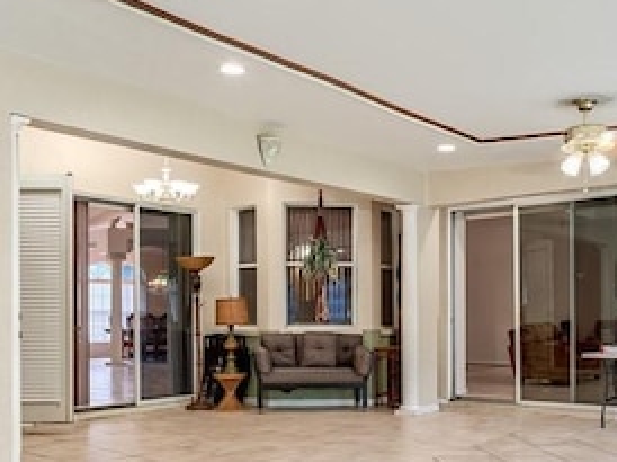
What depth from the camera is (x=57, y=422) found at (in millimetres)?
7021

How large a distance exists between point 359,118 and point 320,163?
97 centimetres

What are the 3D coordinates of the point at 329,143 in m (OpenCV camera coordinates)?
(0.20, -0.79, 6.69)

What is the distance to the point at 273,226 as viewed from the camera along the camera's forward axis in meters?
8.83

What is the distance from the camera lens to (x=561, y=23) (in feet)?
13.2

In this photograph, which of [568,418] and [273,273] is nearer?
[568,418]

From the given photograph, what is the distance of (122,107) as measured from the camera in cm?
493

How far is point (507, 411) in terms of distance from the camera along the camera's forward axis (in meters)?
7.67

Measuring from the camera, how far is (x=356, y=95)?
5279 mm

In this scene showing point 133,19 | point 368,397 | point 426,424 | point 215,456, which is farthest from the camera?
point 368,397

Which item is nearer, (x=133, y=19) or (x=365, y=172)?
(x=133, y=19)

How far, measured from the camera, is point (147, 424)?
699cm

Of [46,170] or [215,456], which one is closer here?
[215,456]

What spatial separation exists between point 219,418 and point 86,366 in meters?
1.70

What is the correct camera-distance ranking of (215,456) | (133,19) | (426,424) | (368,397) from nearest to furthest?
(133,19) → (215,456) → (426,424) → (368,397)

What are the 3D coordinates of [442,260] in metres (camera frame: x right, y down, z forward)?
(1.67, 0.40, 8.65)

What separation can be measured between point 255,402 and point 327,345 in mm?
1161

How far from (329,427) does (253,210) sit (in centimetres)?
335

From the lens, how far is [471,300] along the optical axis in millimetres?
9235

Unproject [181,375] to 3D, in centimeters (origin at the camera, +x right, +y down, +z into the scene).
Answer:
(-163, 187, 866)

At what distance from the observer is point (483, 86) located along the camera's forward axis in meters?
5.10

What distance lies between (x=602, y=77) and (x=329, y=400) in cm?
500

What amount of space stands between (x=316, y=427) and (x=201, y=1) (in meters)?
4.44
